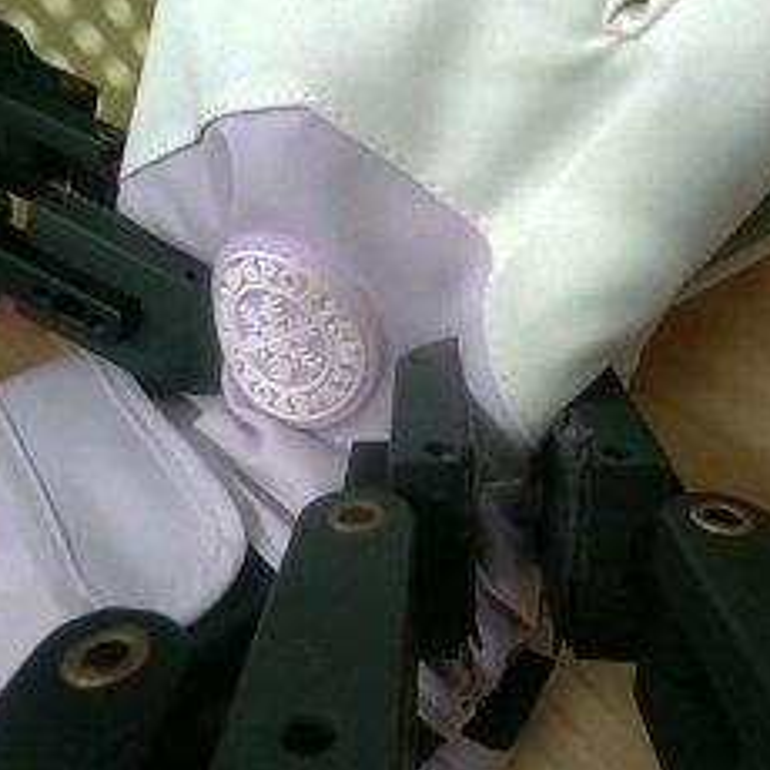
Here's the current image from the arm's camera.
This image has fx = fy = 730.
how wide the round embossed badge at (299, 329) is? Roughly is fine.
=> 26 millimetres
Looking at this photo, what's the depth of the round embossed badge at (299, 329)? Roughly is fine.
=> 93 millimetres
